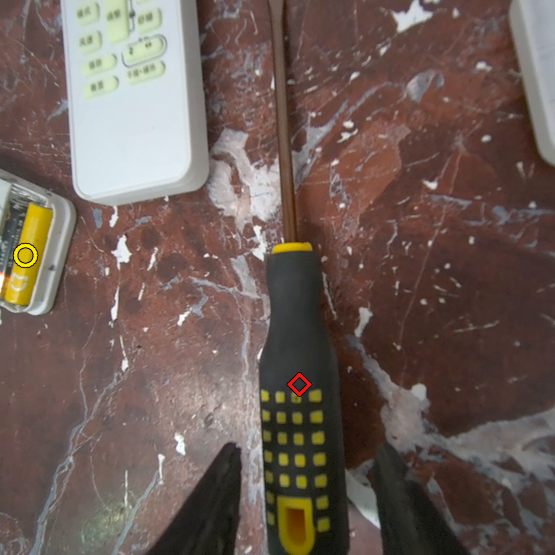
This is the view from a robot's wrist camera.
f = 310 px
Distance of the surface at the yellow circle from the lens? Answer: 138 mm
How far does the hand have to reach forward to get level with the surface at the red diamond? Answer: 8 mm
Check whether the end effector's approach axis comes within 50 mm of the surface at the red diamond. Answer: Yes
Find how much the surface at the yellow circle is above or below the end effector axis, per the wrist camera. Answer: Up: 35 mm
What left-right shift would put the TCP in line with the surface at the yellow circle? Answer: Left: 121 mm
